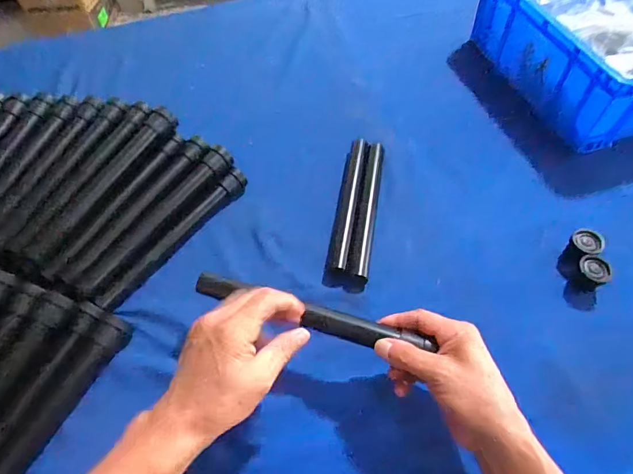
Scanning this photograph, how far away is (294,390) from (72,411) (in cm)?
23.2

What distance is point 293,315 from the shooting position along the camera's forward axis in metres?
0.362

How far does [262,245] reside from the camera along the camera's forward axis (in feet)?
1.786

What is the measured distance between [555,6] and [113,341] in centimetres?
75.3

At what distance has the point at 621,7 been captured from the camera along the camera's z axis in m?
0.642

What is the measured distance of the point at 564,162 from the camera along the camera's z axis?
610 mm

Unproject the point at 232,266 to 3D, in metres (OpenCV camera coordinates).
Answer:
(-0.106, 0.037, 0.528)

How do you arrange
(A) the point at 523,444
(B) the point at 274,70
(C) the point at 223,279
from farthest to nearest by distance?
(B) the point at 274,70, (C) the point at 223,279, (A) the point at 523,444

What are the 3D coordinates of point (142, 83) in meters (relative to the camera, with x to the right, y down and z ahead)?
(-0.312, -0.276, 0.751)

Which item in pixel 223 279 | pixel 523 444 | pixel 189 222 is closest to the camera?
pixel 523 444

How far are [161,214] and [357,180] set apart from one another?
0.851 feet

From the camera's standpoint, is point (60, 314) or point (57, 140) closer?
point (60, 314)

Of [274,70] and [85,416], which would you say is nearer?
[85,416]

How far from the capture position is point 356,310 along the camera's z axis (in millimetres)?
487

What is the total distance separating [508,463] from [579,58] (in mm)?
500

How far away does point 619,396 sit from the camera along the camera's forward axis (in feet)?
1.430

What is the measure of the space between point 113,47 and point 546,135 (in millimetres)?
751

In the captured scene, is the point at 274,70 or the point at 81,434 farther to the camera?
the point at 274,70

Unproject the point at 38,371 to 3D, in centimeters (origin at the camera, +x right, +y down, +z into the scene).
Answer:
(-28.7, 13.9, 43.3)

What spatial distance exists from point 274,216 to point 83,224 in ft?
0.769

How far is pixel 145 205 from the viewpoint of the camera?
52.9cm

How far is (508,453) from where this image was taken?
12.57 inches

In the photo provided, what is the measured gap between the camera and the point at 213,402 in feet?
1.010
